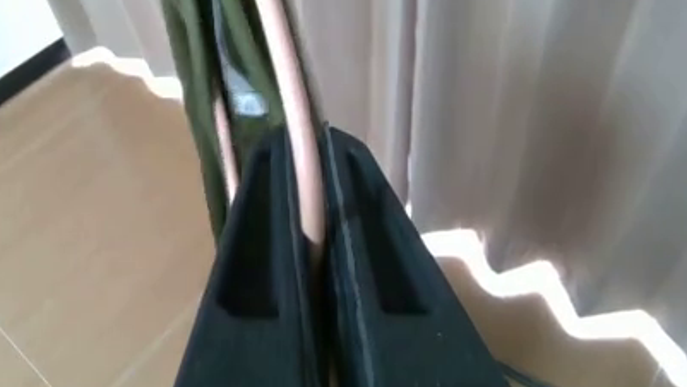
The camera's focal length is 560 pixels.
distance camera to point x=57, y=307 - 4 feet
camera-to-point x=23, y=153 distance - 5 feet
farther one between point x=513, y=141 and point x=113, y=137 - Point x=113, y=137
point x=182, y=166 depth (from camera) - 5 feet
